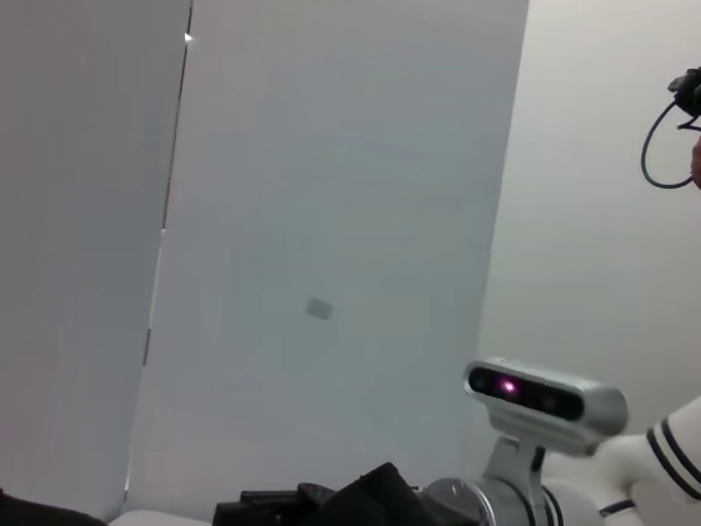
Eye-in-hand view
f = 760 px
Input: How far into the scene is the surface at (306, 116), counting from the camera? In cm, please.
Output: ~90.3 cm
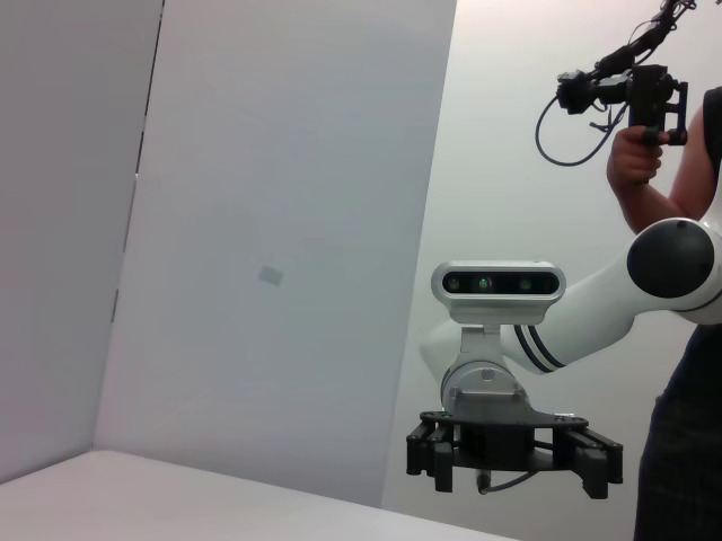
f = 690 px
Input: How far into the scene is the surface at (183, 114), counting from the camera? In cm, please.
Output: ~93.2 cm
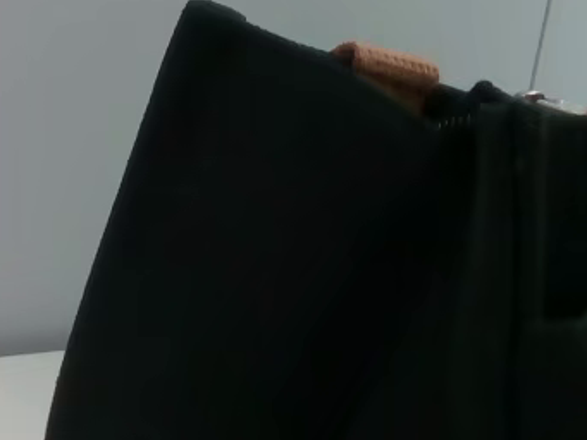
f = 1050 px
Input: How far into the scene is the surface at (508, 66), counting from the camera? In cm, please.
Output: ~67.6 cm
